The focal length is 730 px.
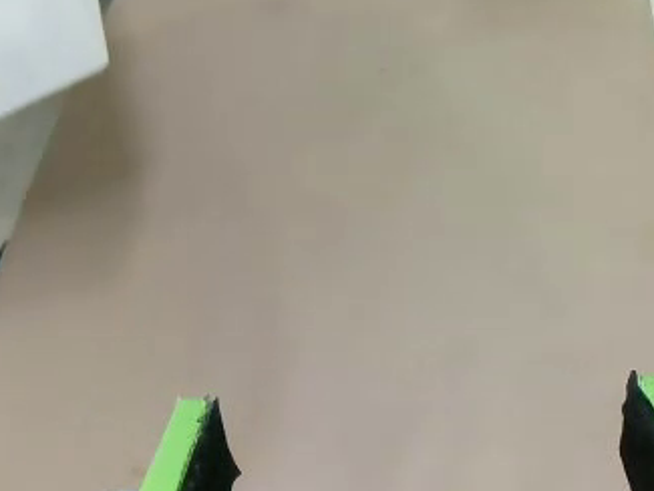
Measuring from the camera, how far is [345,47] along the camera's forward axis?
701 mm

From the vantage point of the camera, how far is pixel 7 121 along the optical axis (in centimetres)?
201.7

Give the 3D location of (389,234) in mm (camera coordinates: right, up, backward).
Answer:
(50, 9, -586)

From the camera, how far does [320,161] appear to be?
63.3 centimetres

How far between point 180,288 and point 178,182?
0.109m

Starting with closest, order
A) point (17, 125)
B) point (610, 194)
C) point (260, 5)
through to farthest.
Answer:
1. point (610, 194)
2. point (260, 5)
3. point (17, 125)

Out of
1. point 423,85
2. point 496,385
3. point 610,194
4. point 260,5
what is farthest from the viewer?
point 260,5

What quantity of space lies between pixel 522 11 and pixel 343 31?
18.3 centimetres

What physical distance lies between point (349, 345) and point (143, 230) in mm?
213

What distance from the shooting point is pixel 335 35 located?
71.2 centimetres

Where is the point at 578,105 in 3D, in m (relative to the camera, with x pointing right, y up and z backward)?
(0.226, 0.124, -0.623)

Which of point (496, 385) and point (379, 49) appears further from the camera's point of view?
point (379, 49)

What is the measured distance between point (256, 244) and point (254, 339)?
0.277ft

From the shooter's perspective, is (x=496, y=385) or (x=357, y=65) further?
(x=357, y=65)

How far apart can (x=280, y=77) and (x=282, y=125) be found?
2.45 inches

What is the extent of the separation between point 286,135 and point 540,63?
24.9 cm

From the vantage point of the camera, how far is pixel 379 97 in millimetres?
660

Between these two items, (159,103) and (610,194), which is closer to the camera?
(610,194)

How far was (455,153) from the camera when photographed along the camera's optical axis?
0.615 meters

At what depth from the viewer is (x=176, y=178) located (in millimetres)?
649

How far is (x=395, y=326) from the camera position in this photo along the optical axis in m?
0.545

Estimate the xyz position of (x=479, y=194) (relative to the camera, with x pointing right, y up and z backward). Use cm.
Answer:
(12.6, 4.1, -59.2)

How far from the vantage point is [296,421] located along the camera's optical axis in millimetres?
518
